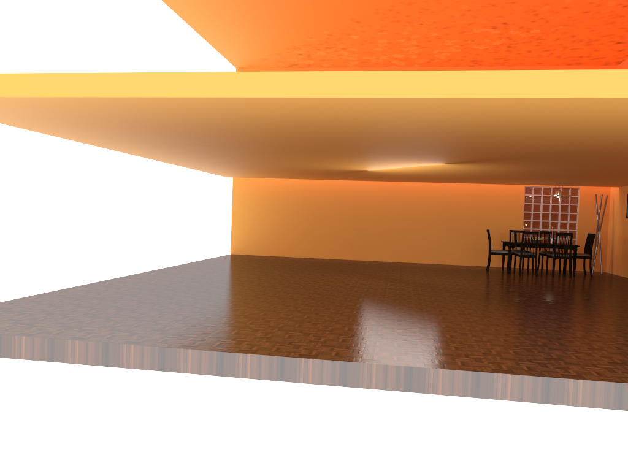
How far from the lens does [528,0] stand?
7.93 metres

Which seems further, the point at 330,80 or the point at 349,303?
the point at 349,303

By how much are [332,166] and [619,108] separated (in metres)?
5.15

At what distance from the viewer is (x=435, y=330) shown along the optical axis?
467 cm

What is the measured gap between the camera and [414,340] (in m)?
4.26

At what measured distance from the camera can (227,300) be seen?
588cm

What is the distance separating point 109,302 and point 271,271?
12.1 feet

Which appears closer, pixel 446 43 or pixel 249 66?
pixel 446 43

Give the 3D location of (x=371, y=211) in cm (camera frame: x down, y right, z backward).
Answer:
(-51, 126, -1186)

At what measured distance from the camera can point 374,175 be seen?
979 cm

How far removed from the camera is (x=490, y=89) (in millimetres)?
3362

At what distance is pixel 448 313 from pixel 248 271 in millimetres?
4035

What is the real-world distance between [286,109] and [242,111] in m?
0.38

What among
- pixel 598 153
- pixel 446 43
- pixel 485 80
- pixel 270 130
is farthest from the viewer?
pixel 446 43

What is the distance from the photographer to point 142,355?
378 centimetres

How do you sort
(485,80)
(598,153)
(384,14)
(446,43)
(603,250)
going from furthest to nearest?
(603,250)
(446,43)
(384,14)
(598,153)
(485,80)

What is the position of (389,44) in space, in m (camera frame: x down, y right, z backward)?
(-3.57, 1.40, -10.17)

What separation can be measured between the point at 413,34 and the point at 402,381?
25.1 ft

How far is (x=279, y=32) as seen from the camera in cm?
973

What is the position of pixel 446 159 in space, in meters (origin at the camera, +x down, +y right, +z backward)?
(-0.96, 1.68, -6.90)

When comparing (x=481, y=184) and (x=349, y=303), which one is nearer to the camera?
(x=349, y=303)

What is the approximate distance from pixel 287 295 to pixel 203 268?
10.4 ft

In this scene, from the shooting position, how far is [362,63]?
11.5 meters
